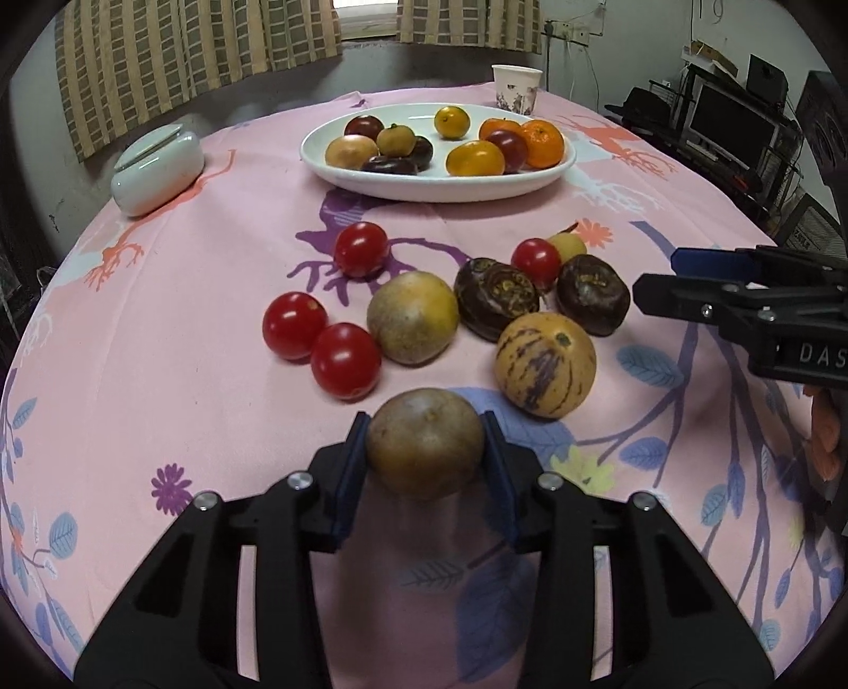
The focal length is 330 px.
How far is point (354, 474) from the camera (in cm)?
8.7
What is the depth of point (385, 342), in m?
0.132
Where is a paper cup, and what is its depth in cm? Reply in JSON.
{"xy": [515, 88], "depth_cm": 33.7}
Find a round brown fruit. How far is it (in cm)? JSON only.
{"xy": [424, 443], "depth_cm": 9.3}
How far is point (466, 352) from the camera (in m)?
0.148
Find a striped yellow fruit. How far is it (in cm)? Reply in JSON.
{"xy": [546, 366], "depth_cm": 10.6}
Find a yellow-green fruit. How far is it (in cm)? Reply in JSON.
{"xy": [414, 317], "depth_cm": 12.9}
